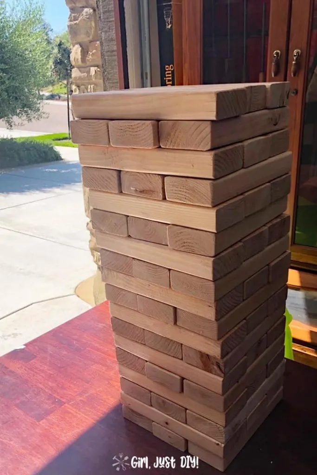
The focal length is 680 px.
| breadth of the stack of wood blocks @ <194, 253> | 31.5 cm |
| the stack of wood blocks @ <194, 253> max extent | 63.8 cm |
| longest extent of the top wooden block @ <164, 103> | 26.8 cm |
